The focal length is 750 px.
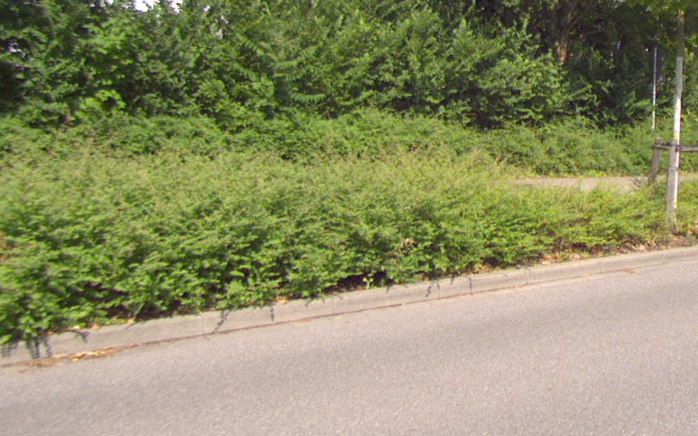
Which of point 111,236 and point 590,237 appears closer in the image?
point 111,236

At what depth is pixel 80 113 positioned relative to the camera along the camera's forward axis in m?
11.3

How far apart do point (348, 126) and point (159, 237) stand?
8282mm

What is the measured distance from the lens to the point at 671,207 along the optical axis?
327 inches

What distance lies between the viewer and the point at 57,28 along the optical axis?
11256 millimetres

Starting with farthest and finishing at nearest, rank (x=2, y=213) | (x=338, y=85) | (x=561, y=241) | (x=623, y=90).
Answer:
1. (x=623, y=90)
2. (x=338, y=85)
3. (x=561, y=241)
4. (x=2, y=213)

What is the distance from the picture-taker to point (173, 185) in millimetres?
6165

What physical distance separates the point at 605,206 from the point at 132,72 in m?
7.68

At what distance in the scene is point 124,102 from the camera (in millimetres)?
12287

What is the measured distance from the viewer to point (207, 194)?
5.88m

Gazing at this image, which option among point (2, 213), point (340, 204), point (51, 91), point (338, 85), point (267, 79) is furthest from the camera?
point (338, 85)

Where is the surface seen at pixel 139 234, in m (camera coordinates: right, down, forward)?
(-1.37, 0.09, 5.22)

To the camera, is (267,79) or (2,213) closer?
(2,213)

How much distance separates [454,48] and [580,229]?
7.56 meters

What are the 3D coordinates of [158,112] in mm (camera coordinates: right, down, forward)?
(-2931, -1599, 12013)

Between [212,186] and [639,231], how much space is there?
4723 mm

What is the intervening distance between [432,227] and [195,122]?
654 centimetres

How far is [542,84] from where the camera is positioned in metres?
16.5

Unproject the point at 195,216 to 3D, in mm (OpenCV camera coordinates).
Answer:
(-1108, -29, 5744)

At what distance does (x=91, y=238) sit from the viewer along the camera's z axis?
5138 mm

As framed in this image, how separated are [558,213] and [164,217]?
3.73 metres

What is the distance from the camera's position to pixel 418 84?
48.5ft

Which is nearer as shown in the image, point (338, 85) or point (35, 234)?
point (35, 234)
